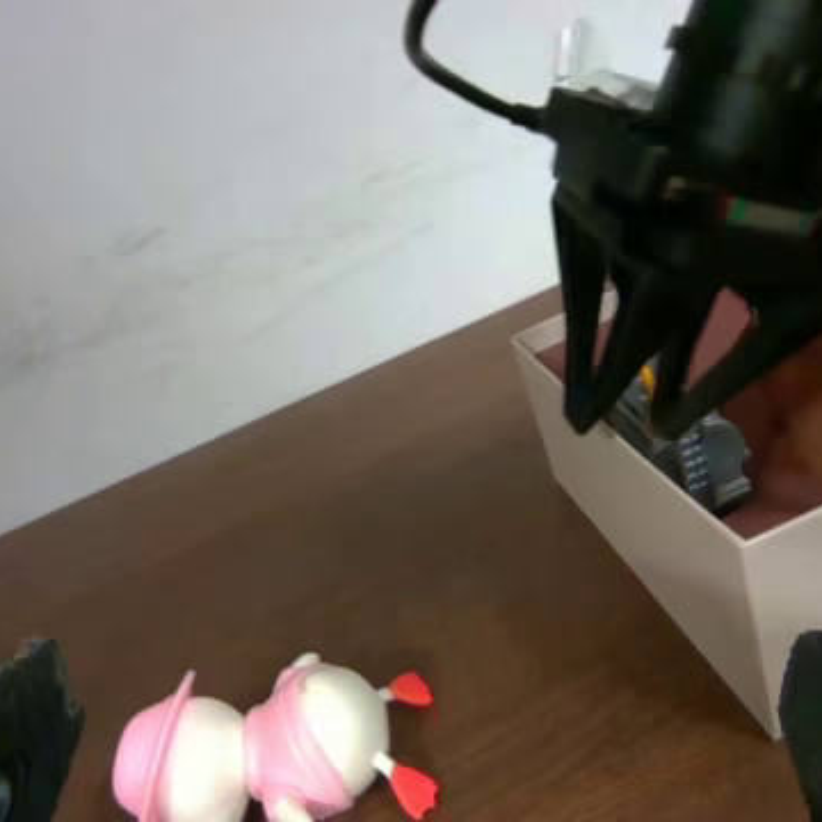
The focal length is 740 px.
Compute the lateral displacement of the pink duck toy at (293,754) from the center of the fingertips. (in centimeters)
5.2 to the left
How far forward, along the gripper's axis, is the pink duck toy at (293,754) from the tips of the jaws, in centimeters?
11.6
